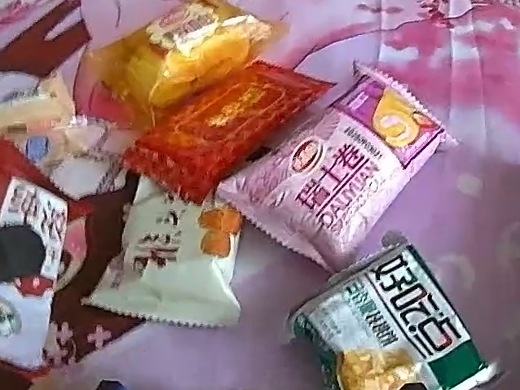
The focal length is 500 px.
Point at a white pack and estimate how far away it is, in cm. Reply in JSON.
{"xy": [171, 254], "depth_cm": 20.8}
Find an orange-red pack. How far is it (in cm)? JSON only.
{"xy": [232, 124], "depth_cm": 24.9}
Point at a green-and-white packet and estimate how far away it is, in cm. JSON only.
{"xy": [399, 335], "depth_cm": 16.8}
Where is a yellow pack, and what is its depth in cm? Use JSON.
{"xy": [187, 46], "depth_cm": 25.9}
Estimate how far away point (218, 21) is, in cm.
26.4
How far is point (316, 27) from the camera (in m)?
0.315
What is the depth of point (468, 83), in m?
0.269
